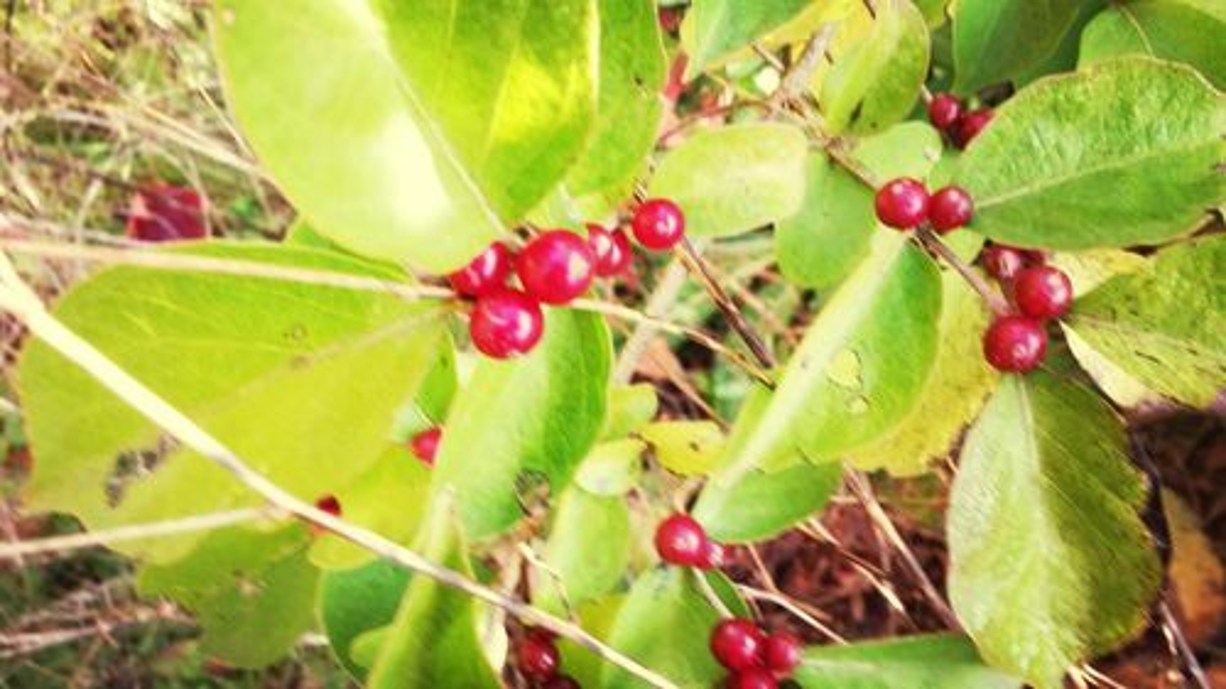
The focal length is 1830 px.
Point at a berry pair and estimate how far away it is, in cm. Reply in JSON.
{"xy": [1031, 307], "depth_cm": 19.7}
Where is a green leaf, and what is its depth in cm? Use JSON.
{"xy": [224, 381], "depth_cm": 17.2}
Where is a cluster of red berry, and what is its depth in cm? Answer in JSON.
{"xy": [552, 275], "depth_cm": 16.8}
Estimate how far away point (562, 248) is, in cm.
16.8
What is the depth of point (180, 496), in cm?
18.1
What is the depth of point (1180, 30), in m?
0.225
